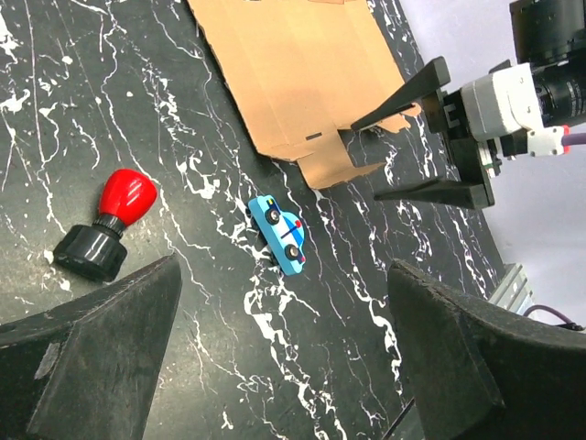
Input: Determine if the end effector, advanced 30 cm along its pointing direction, would still be short of the toy car.
(A) No (B) Yes
Output: A
Input: What forward advance puts the fingertips level with the red knob at (129, 196)?
(A) 9.2 cm (B) 13.2 cm (C) 6.4 cm
Output: A
Input: So if I just push forward from here, do I pass within 5 cm of the cardboard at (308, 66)?
(A) Yes (B) No
Output: B
Input: Before grasping the red knob at (129, 196), does the gripper need to go left?
(A) No (B) Yes
Output: B
